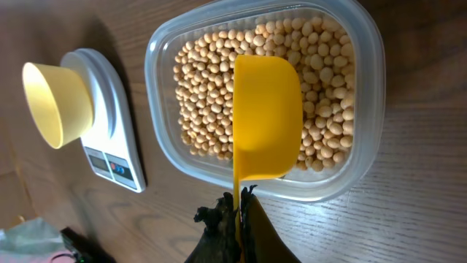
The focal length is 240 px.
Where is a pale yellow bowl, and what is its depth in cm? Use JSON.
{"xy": [55, 90], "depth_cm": 28.6}
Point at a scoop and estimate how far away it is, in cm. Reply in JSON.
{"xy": [268, 124], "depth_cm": 10.3}
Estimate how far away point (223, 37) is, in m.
0.164
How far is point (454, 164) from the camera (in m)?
0.149
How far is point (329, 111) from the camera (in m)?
0.134
